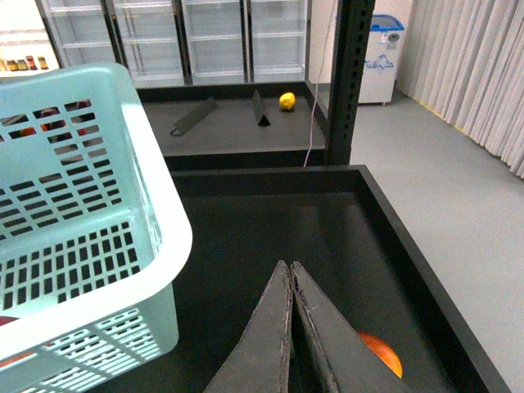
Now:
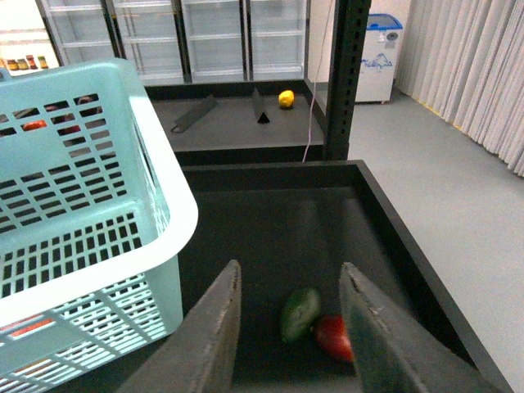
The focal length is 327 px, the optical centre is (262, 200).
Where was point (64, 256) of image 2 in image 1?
[55, 268]
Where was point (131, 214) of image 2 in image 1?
[126, 224]
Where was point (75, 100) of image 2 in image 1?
[66, 106]
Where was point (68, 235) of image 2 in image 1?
[60, 245]
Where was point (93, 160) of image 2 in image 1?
[86, 168]
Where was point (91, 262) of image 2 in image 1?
[83, 275]
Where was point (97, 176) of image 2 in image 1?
[90, 184]
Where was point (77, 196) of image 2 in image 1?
[69, 204]
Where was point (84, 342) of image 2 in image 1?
[71, 369]
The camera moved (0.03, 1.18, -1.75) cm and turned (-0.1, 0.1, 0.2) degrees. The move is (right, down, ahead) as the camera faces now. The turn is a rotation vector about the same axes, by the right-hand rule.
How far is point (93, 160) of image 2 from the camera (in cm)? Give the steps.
Match in image 1: (86, 168)
Lens distortion: small
Without the rotation = (86, 168) rotated by (0.1, -0.1, -0.2) degrees = (85, 168)
Parallax in x = 85 - 93 = -8 px, too small to triangulate
Estimated depth ≈ 40.0 cm
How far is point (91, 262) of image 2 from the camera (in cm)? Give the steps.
Match in image 1: (83, 275)
Lens distortion: small
Without the rotation = (83, 275) rotated by (0.1, -0.1, -0.2) degrees = (83, 275)
Parallax in y = 275 - 262 = 13 px
Pixels from centre = 275 - 200 = 75 px
Depth = (focal length · move down - pixels from centre · move ahead) / parallax = (327 · 1.18 - 75 · (-1.75)) / 13 = (385.86 - (-131.25)) / 13 = 517.11 / 13 = 39.8 cm
